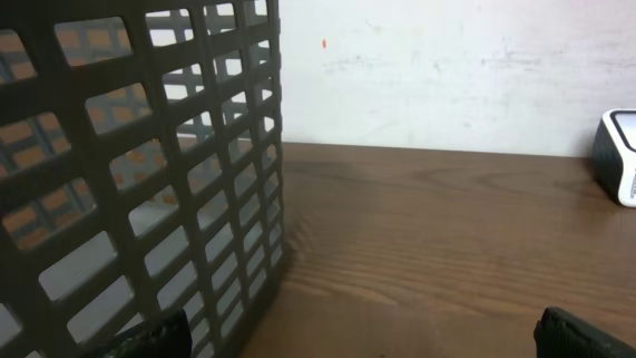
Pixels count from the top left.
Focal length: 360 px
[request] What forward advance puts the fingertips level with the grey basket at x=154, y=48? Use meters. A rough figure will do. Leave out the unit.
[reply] 0.08
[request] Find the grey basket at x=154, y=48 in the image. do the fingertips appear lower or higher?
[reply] lower
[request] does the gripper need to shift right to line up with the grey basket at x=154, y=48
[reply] no
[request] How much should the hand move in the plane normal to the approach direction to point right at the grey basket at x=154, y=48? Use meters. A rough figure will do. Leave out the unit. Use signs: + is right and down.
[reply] [-0.08, -0.06]
